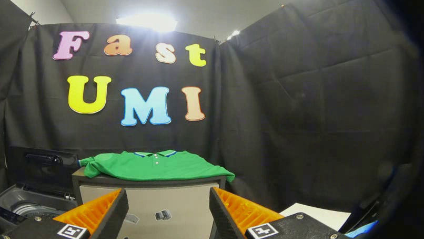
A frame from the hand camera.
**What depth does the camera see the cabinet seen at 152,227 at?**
13.0 in

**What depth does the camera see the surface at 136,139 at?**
42.3 in

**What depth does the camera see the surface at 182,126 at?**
48.5 in

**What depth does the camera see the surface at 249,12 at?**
93.5 in

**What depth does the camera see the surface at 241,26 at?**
111.6 in

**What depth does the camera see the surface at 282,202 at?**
33.6 in

